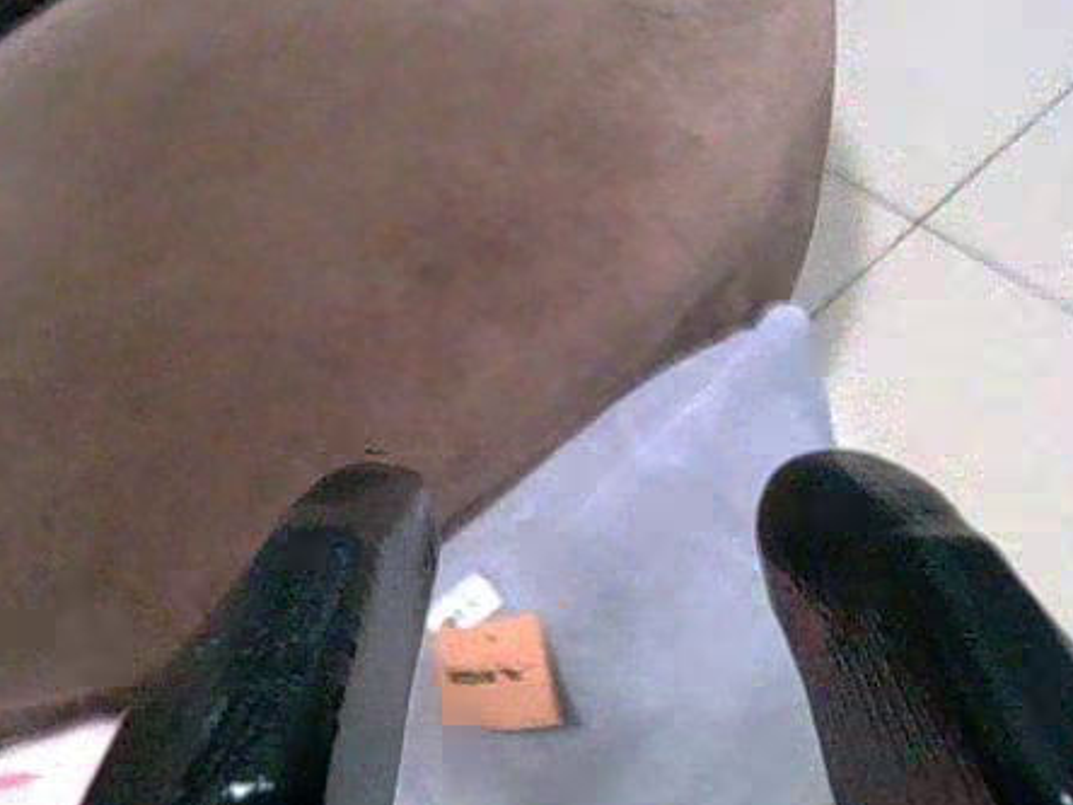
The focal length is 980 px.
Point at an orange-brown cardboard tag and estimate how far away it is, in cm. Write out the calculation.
Position in the image: (496, 670)
Edges: (488, 620), (504, 730)
Apparent size = √((504 − 488)² + (730 − 620)²) = 111 px
Real size ≈ 4.3 cm
Distance = focal length × real size / apparent size = 980 × 4.3 / 111 = 38.0 cm
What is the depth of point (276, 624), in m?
0.067
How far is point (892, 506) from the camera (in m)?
0.083
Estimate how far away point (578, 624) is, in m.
0.401
